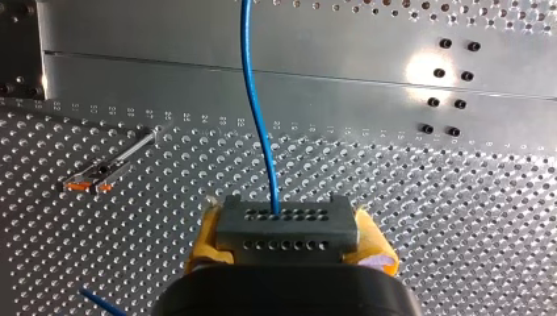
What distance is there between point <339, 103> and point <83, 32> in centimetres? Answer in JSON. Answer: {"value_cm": 28}
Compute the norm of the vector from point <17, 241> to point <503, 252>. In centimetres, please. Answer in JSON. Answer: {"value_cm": 59}
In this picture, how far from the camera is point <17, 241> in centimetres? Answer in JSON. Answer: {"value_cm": 48}
